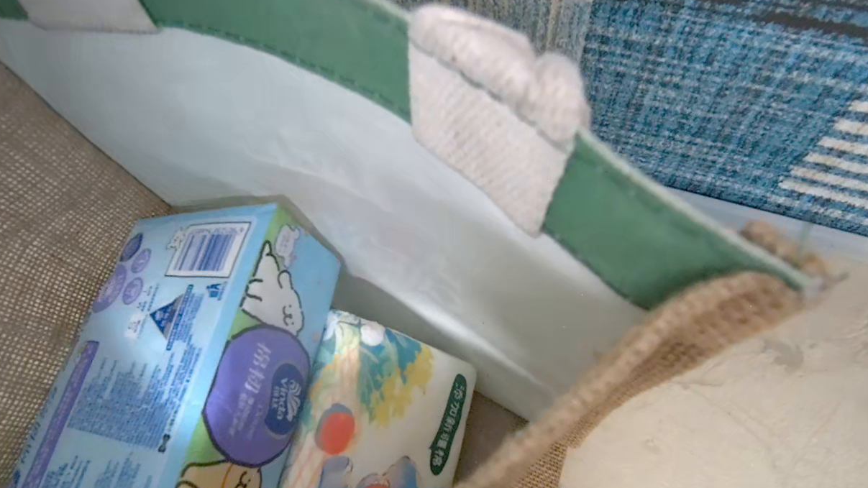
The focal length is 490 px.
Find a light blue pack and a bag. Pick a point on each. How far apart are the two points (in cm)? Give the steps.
Light blue pack: at (152, 457), depth ≈ 17.8 cm
Bag: at (37, 67), depth ≈ 16.6 cm
Gap in the image plane ≈ 13.3 cm
Depth gap = 17.8 − 16.6 = 1.2 cm
Straight-line distance = √(gap in the image plane² + depth gap²) = √(13.3² + 1.2²) = 13.4 cm
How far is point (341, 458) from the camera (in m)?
0.208
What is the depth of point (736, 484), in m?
0.262
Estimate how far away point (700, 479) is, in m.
0.265
